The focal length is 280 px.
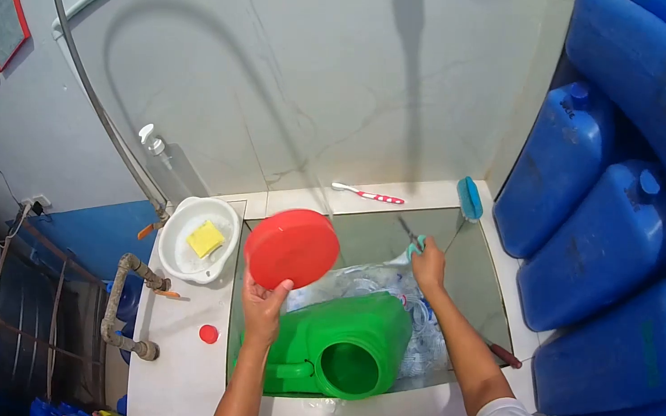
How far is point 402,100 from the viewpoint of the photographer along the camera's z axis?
50.1 cm

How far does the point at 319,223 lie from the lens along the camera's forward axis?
34.8cm

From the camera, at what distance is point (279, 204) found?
0.674 m

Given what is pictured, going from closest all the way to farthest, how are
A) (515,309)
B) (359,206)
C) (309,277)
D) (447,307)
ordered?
(309,277) → (447,307) → (515,309) → (359,206)

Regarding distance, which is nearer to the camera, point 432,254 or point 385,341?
point 385,341

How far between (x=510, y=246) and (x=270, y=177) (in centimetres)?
59.9

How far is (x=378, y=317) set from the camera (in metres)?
0.490

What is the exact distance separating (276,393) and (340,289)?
0.453 m

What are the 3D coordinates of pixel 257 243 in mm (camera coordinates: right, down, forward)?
(-92, 42, 326)

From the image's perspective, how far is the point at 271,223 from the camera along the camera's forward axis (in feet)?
1.078

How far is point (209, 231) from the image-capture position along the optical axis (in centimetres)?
60.5

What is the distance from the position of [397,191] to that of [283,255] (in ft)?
1.378

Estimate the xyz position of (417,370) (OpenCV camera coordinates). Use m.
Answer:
(0.267, 0.508, 0.732)

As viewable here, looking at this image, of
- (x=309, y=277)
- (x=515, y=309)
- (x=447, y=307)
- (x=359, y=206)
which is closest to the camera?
(x=309, y=277)

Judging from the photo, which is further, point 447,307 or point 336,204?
point 336,204

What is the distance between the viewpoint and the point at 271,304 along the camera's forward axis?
0.346 m

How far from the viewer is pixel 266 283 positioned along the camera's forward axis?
34.4cm

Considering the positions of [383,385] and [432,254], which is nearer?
[383,385]

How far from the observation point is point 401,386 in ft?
2.220

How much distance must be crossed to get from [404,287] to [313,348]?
0.524 meters

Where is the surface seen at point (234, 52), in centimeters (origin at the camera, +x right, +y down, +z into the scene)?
(-17.1, -27.3, 40.5)

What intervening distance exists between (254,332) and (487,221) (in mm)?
582

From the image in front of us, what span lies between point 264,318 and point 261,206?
381 mm
